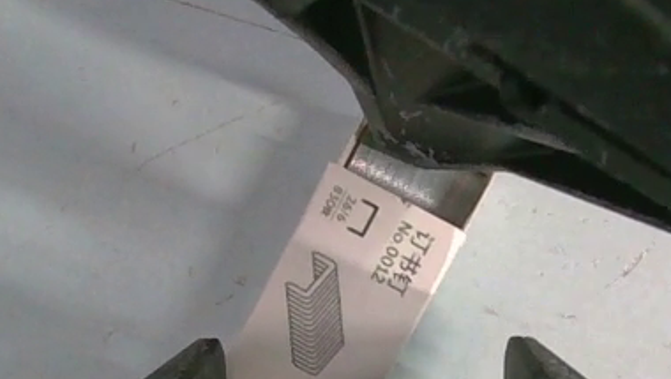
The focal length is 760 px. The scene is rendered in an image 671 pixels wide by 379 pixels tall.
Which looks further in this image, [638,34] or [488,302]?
[488,302]

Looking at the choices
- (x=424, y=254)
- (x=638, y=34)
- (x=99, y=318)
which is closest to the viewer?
(x=638, y=34)

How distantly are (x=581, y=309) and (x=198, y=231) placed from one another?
86mm

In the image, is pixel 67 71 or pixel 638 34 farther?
pixel 67 71

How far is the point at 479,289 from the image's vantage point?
0.538 feet

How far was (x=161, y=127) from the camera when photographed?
6.65 inches

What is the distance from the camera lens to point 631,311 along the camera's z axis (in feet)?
0.532

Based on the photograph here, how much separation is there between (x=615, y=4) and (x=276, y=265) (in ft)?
0.380

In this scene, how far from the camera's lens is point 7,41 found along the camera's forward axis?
0.563ft

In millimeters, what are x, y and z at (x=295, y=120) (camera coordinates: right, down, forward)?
(-8, -15, 168)

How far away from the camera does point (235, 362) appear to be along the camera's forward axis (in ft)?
0.487

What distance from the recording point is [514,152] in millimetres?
125

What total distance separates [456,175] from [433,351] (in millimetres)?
41

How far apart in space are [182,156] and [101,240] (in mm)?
26

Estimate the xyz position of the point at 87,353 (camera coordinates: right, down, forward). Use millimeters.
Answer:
(-54, 36, 166)

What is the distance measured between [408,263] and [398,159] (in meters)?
0.020

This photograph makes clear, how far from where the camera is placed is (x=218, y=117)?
0.553 feet

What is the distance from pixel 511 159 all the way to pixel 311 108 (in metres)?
0.055

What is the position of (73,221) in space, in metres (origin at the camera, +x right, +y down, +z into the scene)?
(-0.057, 0.007, 0.168)

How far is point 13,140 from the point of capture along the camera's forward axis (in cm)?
17.0

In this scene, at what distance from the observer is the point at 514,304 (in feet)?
0.536

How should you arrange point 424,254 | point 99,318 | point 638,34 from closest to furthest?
point 638,34, point 424,254, point 99,318
